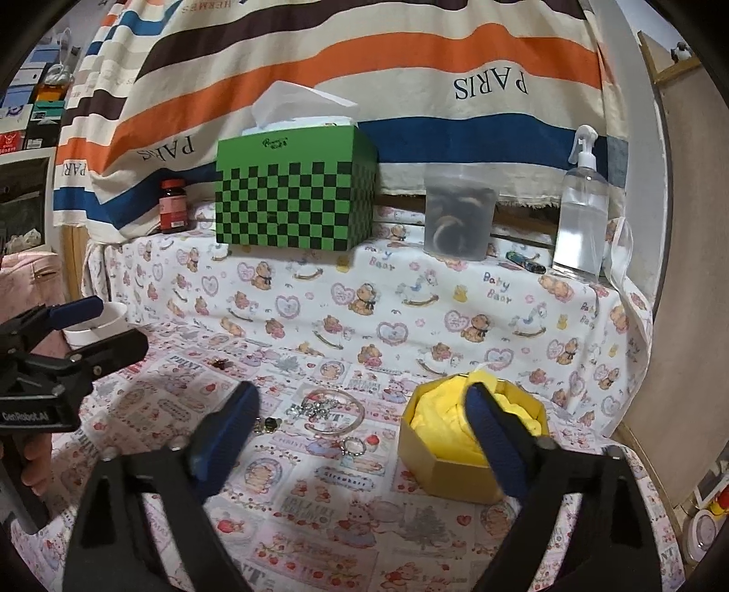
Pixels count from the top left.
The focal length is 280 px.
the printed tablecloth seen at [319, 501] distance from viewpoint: 15.6 cm
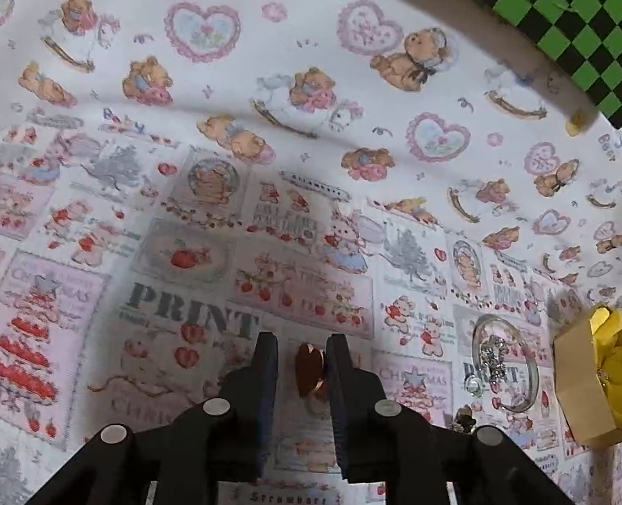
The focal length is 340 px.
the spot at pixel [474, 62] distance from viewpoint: 12.8 cm
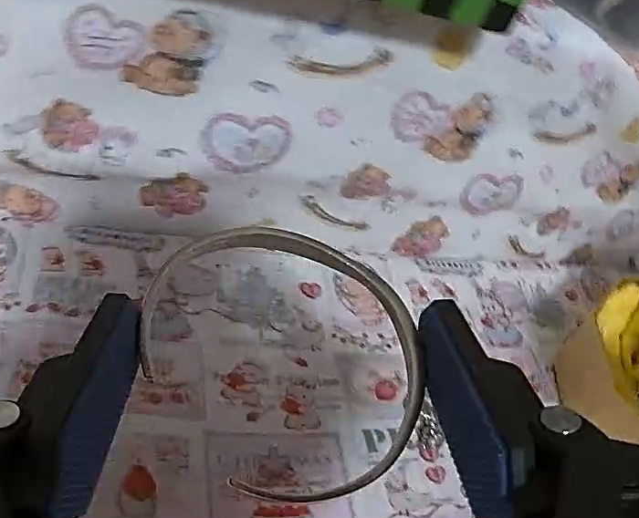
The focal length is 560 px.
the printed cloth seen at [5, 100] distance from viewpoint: 18.2 cm
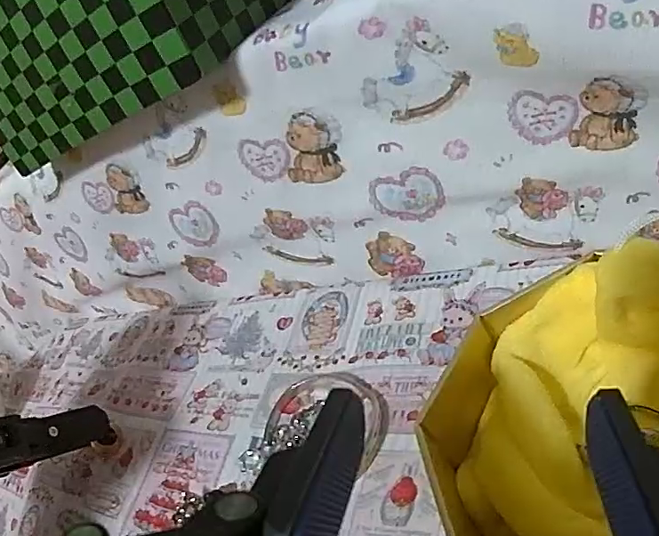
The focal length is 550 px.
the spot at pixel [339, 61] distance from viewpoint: 21.5 cm
